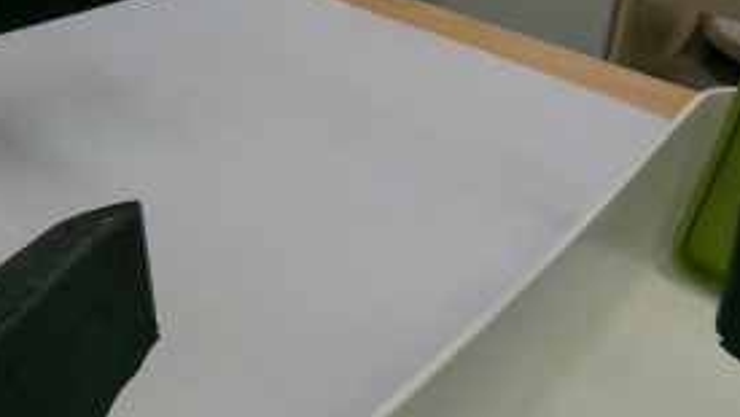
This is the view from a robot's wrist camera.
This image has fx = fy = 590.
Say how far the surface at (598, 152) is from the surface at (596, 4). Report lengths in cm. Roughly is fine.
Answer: It comes to 125 centimeters.
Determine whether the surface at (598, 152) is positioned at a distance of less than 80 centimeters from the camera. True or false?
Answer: True
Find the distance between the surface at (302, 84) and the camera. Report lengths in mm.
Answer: Depth: 459 millimeters.
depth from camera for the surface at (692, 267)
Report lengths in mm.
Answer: The depth is 279 millimeters.
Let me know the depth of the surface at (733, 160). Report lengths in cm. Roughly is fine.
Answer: That's 25 centimeters.
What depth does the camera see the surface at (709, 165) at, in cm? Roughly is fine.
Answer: Looks like 25 centimeters.
